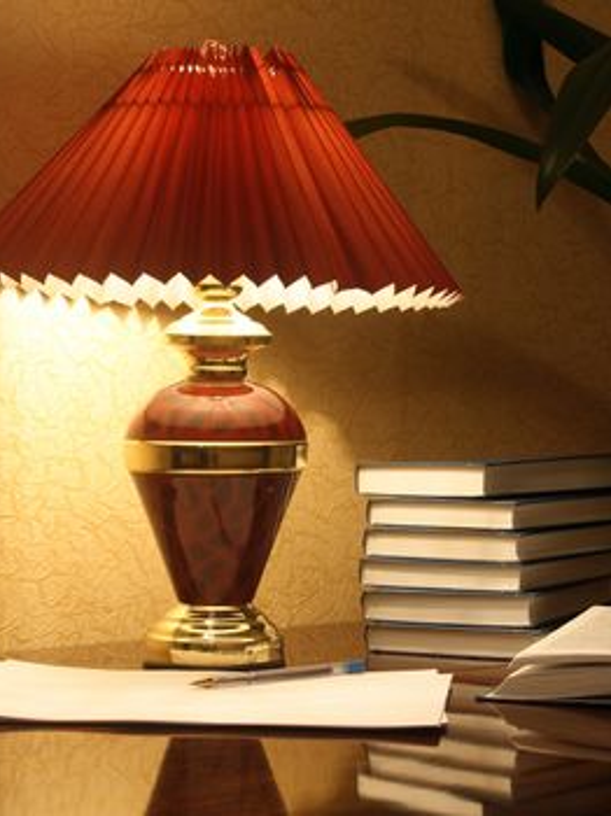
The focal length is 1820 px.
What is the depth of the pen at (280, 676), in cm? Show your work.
Edges: (192, 683), (365, 665)
Physical size parallel to the image plane ≈ 10.5 cm
Size in the image = sqrt((365 - 192)^2 + (683 - 665)^2) = 174 px
Distance from the camera = focal length * physical size / size in the image = 1820 * 10.5 / 174 = 109.8 cm
